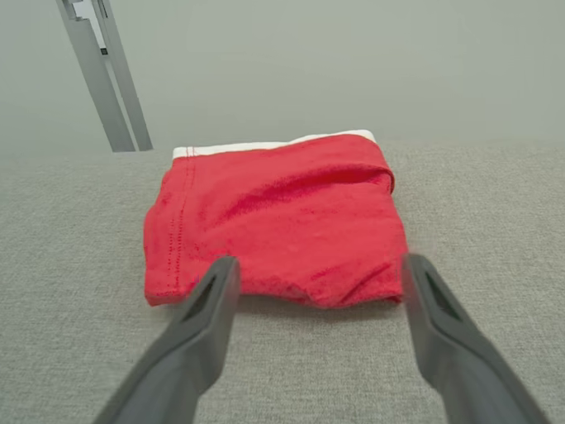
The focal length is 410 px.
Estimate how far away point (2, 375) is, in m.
0.211
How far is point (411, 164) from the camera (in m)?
0.379
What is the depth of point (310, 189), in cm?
28.3
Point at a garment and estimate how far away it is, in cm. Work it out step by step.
Pixel: (277, 204)
Opposite edges: (143, 238), (397, 214)
Span in the image = sqrt((397 - 143)^2 + (238 - 214)^2) = 255 px
Actual span ≈ 15.7 cm
Depth = focal length * actual span / span in the image = 410 * 15.7 / 255 = 25.2 cm
